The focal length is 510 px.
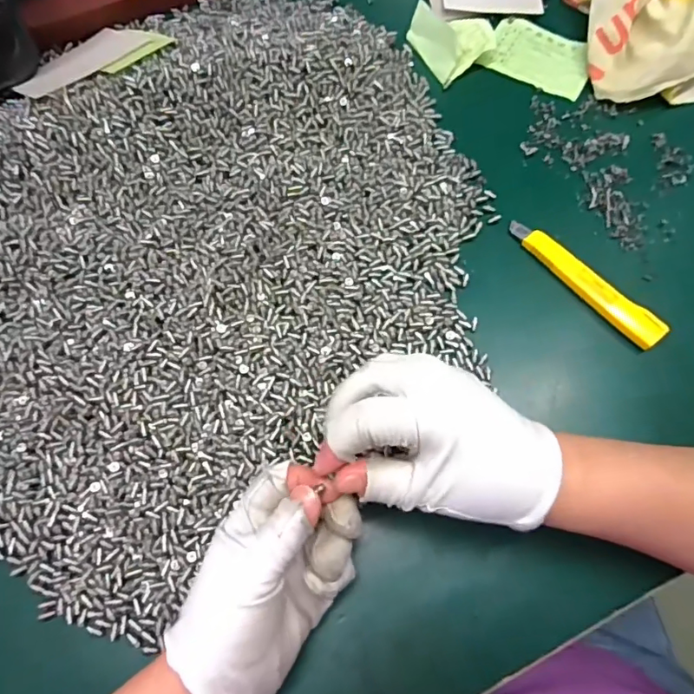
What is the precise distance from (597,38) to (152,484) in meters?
0.49

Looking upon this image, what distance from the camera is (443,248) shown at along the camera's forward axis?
15.35 inches

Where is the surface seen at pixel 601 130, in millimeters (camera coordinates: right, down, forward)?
(208, -177, 434)

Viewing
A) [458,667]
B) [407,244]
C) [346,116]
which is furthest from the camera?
[346,116]

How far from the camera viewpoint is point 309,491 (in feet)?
0.84

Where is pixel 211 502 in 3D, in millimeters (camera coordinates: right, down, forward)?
(-86, 98, 313)

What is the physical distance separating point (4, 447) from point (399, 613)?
0.28 m

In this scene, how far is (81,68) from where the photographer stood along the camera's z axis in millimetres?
452

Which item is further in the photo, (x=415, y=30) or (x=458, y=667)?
(x=415, y=30)

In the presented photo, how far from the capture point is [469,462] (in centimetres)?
24.5

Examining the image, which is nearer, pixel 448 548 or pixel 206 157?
pixel 448 548

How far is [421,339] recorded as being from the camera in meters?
0.36

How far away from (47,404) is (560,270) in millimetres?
370

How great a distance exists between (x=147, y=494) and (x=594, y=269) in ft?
1.15

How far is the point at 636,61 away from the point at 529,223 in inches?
6.79

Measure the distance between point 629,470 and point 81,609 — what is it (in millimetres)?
317

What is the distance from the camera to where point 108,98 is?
1.301 feet

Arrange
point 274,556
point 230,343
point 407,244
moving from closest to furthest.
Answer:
point 274,556, point 230,343, point 407,244

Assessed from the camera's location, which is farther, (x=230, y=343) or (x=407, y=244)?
(x=407, y=244)

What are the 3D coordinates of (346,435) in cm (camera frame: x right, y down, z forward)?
(-0.1, 4.3, 24.4)

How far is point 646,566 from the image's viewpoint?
11.86 inches

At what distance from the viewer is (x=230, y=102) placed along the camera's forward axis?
413 millimetres

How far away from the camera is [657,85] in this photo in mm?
416
